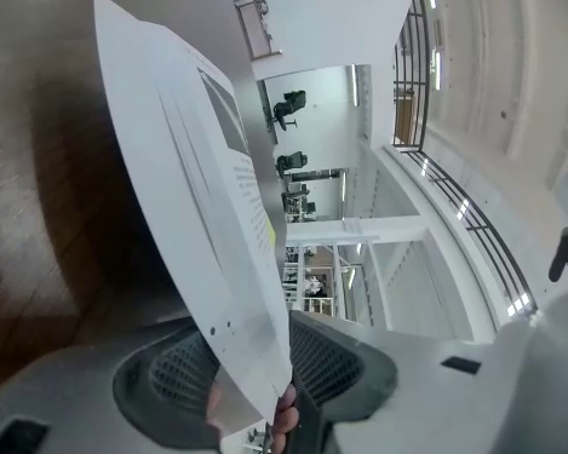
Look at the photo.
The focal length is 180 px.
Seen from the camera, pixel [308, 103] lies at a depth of 4.15 m.
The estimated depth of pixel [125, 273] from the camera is 0.09 m.
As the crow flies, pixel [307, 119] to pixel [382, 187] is 2.54 m.
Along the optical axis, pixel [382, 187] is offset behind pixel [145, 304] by 3.90 m.
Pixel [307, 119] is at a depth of 4.44 m.
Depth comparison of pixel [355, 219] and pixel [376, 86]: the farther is pixel [376, 86].
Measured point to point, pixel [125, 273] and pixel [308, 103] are 5.20 m apart.
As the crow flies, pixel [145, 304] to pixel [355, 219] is 2.59 m.
